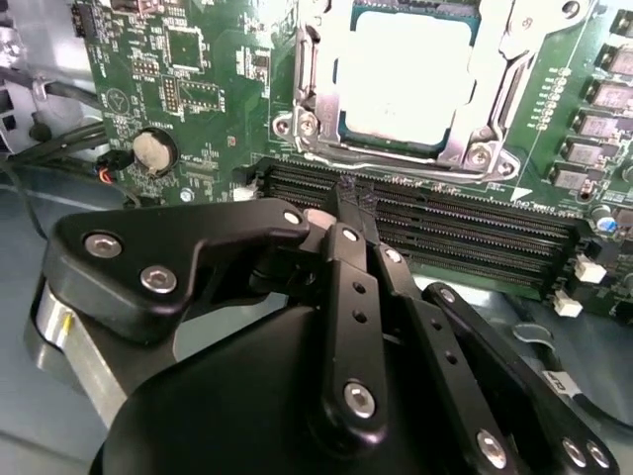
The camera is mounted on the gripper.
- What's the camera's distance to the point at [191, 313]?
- approx. 3.6 inches
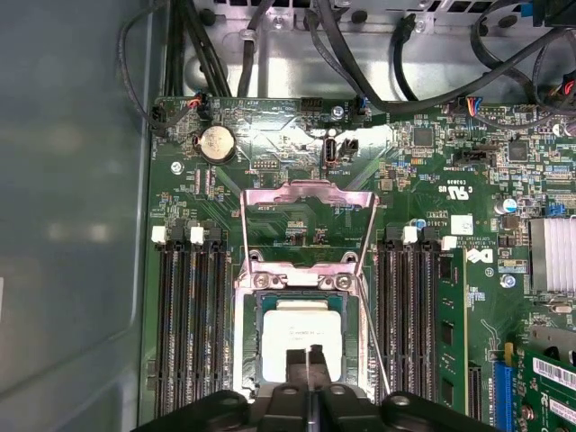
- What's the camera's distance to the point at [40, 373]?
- approx. 4.7 inches
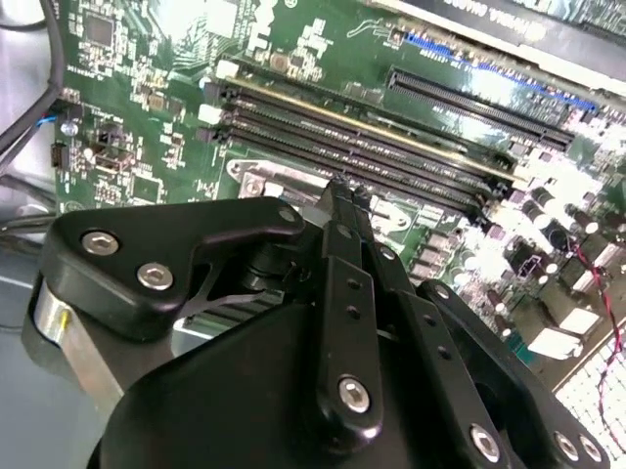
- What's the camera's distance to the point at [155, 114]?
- approx. 7.6 inches
